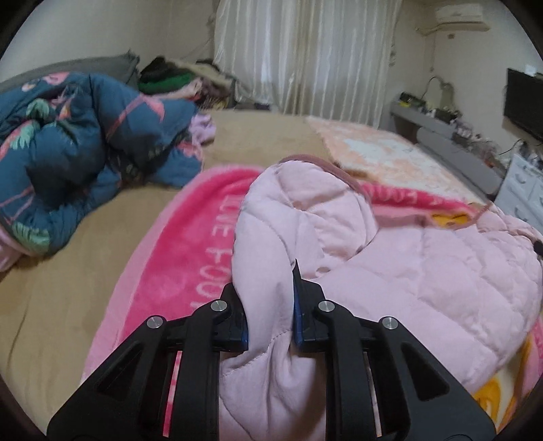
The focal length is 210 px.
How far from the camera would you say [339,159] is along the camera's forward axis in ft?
2.217

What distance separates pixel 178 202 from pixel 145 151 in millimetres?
198

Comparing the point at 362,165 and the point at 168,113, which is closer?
the point at 168,113

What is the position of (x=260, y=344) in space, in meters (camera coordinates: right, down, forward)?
(-0.005, 0.054, 0.075)

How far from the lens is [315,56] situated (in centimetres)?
182.1

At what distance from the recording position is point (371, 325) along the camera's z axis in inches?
2.64

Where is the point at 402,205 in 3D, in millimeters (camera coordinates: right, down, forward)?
(320, -24, 437)

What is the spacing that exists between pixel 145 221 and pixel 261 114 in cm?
112.8

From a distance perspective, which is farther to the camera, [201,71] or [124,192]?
[201,71]

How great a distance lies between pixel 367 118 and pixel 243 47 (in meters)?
1.737

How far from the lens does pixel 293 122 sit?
1134mm

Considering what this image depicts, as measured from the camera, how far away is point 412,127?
1.978m

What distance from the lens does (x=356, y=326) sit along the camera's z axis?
6.4cm

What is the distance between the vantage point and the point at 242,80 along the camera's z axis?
80.50 inches

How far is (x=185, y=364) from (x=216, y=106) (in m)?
2.109

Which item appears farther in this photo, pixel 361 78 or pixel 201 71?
pixel 361 78

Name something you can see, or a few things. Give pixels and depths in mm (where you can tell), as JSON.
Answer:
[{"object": "crumpled blue floral quilt", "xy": [75, 149]}, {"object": "pale pink quilted garment", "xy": [407, 271]}, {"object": "peach blanket", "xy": [380, 153], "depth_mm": 824}, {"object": "bright pink lettered blanket", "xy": [176, 258], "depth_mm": 294}, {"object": "tan bedspread", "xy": [51, 305]}]

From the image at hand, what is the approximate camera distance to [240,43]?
175.0 centimetres
